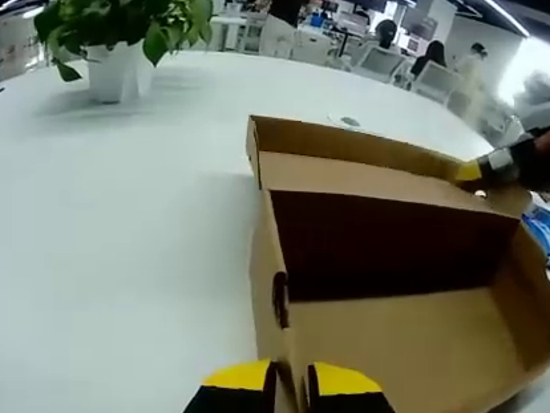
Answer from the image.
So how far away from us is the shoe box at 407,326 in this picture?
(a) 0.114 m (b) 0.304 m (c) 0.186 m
c

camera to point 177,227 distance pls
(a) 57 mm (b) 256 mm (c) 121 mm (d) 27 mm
b

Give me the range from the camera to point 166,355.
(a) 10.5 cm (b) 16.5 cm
b

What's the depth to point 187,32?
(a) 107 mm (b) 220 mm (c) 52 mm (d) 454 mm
d

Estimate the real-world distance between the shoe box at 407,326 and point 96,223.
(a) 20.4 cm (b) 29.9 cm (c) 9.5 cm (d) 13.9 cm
b

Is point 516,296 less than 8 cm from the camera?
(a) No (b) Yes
a

